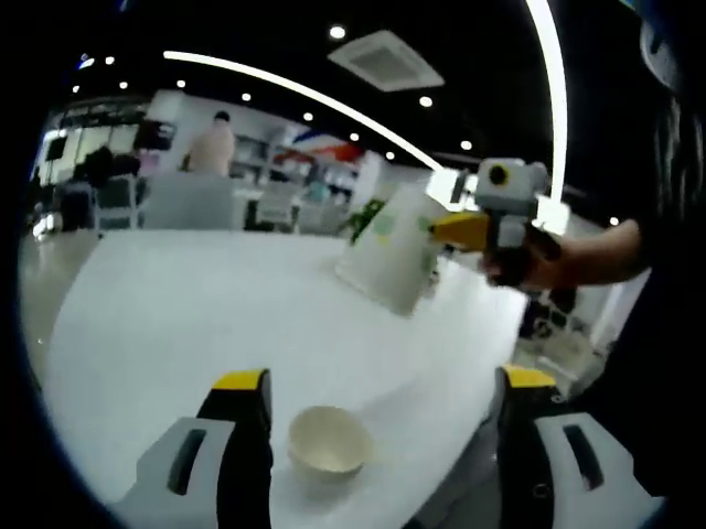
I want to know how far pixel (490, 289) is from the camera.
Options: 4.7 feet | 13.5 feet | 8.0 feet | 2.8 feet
4.7 feet

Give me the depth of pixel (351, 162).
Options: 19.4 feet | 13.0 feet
19.4 feet

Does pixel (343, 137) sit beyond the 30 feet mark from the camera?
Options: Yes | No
No

